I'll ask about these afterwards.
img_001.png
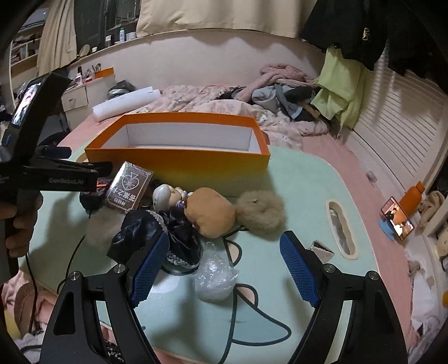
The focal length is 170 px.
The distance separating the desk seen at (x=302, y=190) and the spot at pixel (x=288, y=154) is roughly 10 cm.
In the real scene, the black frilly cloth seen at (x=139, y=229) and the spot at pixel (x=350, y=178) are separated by 75 cm, point to point.
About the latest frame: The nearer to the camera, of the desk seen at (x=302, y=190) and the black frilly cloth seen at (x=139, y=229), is the black frilly cloth.
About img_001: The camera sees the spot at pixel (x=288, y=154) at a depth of 32 cm.
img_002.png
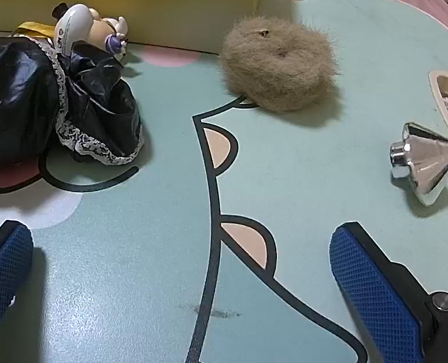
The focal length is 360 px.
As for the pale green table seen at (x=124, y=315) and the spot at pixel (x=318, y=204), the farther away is the spot at pixel (x=318, y=204).
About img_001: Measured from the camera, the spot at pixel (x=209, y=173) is 20 cm away.
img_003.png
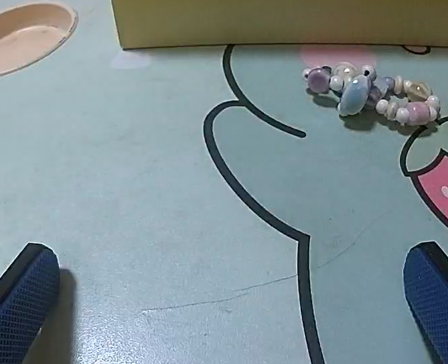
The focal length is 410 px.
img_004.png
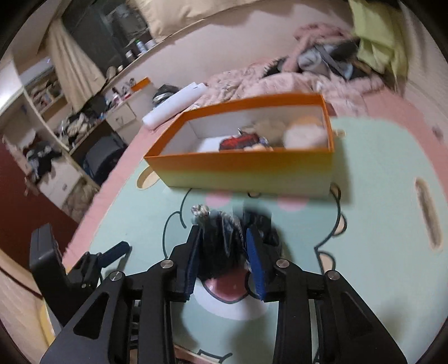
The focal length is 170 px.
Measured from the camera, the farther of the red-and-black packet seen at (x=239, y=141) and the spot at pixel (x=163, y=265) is the red-and-black packet seen at (x=239, y=141).
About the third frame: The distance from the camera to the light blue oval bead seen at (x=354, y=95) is 15 cm.
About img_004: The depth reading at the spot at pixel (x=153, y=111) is 109 cm.
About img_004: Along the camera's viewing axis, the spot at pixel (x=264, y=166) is 16 cm out.
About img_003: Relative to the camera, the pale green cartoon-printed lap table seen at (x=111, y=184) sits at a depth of 14 cm.
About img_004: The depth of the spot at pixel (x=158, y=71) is 124 cm.
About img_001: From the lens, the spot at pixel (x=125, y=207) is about 15 cm away.
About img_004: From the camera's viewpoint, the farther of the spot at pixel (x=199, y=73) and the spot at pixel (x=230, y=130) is the spot at pixel (x=199, y=73).
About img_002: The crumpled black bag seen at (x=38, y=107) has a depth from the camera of 11 cm.
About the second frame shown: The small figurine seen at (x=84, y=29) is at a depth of 16 cm.
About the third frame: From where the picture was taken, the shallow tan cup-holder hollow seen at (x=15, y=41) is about 22 cm away.
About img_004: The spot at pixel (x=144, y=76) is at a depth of 129 cm.
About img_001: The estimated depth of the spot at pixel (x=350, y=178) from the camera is 57 cm.
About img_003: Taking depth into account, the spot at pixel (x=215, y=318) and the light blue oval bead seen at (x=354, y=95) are 9 cm apart.
